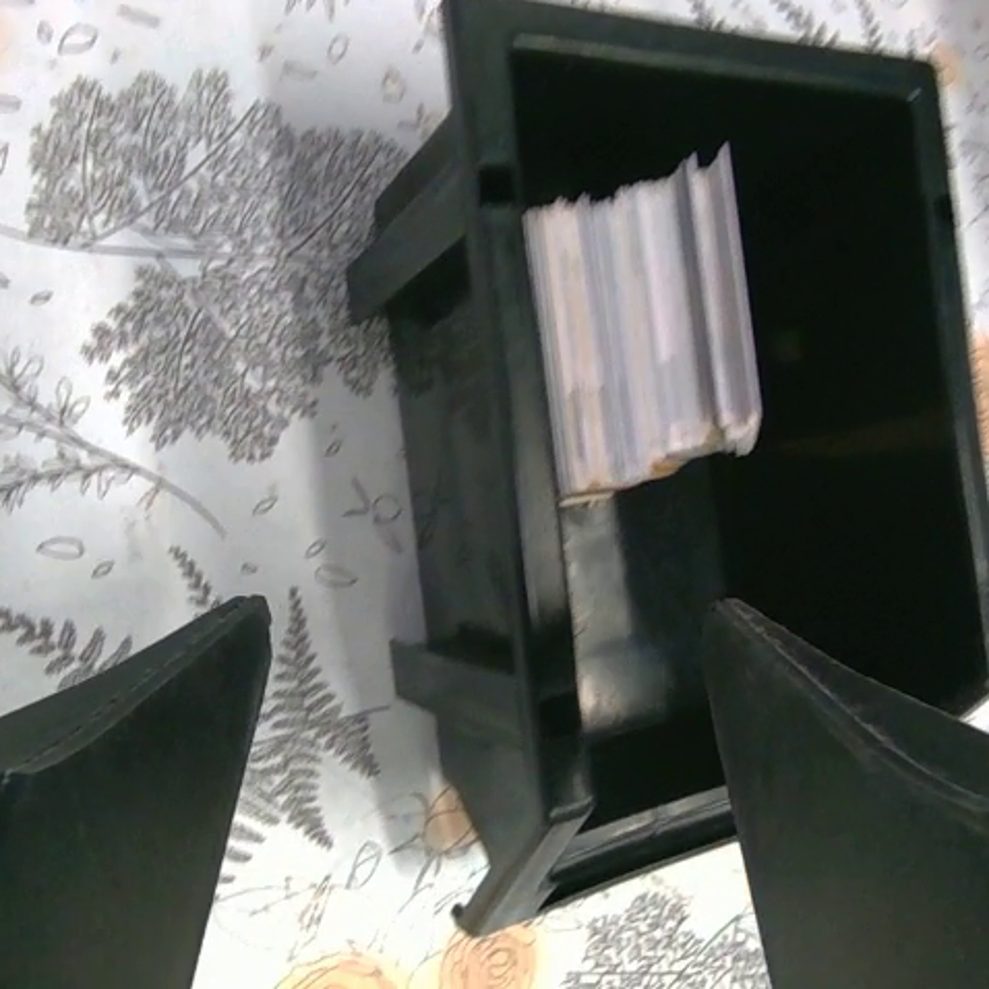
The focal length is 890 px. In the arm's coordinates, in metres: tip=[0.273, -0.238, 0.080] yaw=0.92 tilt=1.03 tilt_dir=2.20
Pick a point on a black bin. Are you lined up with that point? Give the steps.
Black bin: pixel (828, 528)
Where the gripper would land if it went straight down: (359, 603)
Error right in the image ≈ 0.112 m
Error up in the image ≈ 0.019 m
Image right, in the arm's axes = (cos(yaw), sin(yaw)) = (cos(0.92), sin(0.92)) = (0.606, 0.796)
Image up, in the arm's axes = (-sin(yaw), cos(yaw)) = (-0.796, 0.606)
Move = error right * image right + error up * image up = 0.112 * (0.606, 0.796) + 0.019 * (-0.796, 0.606) = (0.053, 0.101) m
Goal = tip + move = (0.273, -0.238) + (0.053, 0.101) = (0.326, -0.137) m
Length of the move = sqrt(0.053^2 + 0.101^2) = 0.114 m
Lined up (within 0.02 m)? 0.114 >= 0.02, so no
